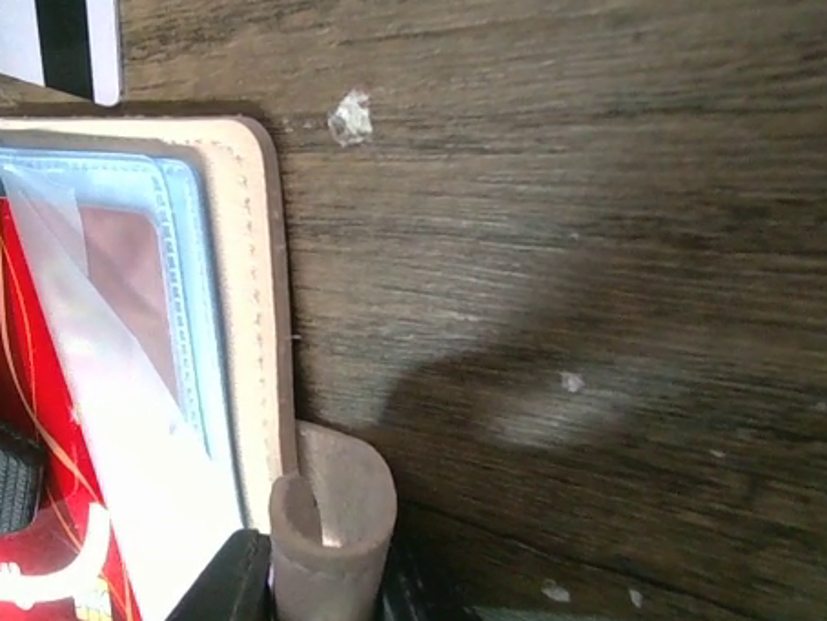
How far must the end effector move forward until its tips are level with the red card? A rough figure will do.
Roughly 3 cm
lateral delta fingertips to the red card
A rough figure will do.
5 cm left
